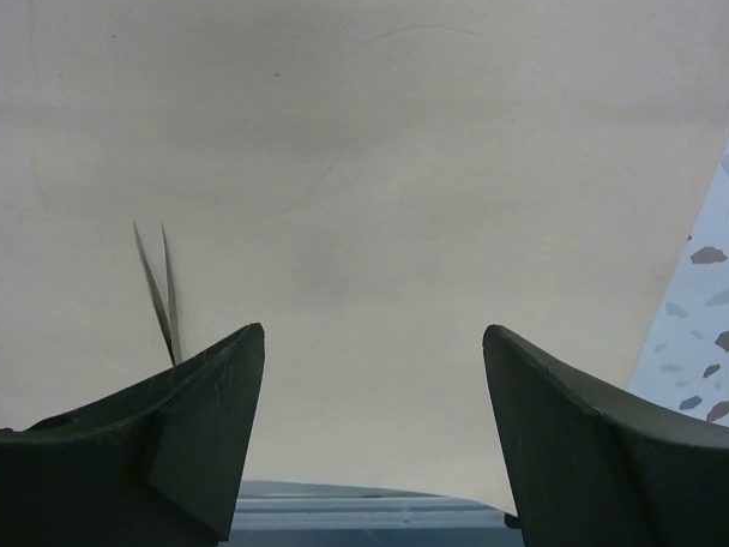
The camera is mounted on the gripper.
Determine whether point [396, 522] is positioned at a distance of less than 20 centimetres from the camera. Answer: no
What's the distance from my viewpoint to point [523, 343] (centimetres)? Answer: 12.3
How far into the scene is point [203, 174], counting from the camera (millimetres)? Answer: 258
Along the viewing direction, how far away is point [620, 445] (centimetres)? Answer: 6.5
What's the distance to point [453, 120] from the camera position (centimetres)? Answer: 23.7
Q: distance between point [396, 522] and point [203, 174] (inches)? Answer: 13.2
